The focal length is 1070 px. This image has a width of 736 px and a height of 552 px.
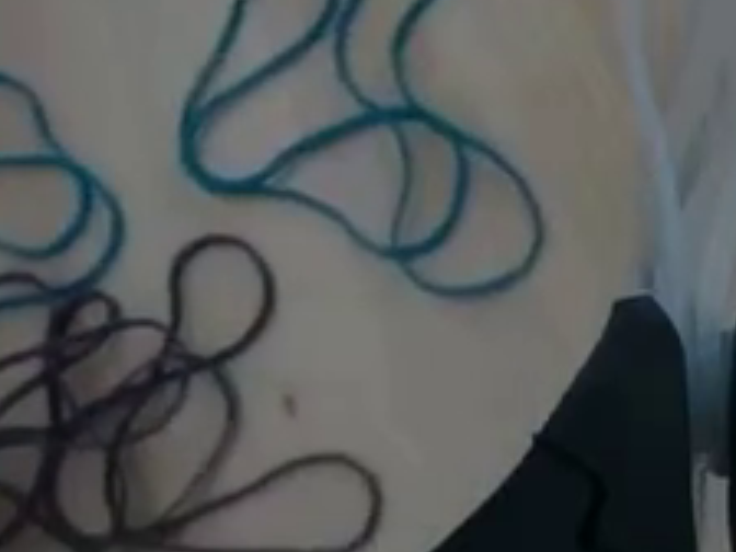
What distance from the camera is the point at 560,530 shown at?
63 millimetres

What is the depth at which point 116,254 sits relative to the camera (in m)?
0.307

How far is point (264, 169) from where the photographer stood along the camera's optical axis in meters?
0.302

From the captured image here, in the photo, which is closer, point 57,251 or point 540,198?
point 540,198

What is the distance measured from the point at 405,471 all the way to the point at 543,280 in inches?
2.26

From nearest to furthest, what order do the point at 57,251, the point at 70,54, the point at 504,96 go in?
the point at 504,96 < the point at 57,251 < the point at 70,54

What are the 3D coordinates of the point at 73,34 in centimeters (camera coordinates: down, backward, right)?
(-7.3, -33.5, -8.5)

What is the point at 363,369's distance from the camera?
0.908 ft

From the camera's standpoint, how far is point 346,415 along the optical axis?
10.80 inches

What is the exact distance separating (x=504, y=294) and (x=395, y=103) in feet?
0.211

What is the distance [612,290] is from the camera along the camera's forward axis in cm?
26.4

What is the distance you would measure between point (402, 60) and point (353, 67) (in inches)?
0.56

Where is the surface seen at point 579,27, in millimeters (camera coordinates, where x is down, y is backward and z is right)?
(-69, -289, 59)

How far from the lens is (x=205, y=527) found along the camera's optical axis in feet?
0.905

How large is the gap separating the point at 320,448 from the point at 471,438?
0.038m

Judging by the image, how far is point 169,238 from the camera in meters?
0.304

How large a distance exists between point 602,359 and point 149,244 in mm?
231

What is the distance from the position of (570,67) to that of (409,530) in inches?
5.02

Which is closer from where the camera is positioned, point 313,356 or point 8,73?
point 313,356

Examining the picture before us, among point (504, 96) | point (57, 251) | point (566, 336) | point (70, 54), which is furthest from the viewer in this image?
point (70, 54)

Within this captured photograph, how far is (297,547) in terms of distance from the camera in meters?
0.268

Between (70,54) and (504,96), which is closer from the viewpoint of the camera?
(504,96)

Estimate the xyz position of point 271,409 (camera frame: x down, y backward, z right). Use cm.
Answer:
(3.3, -28.1, -2.2)
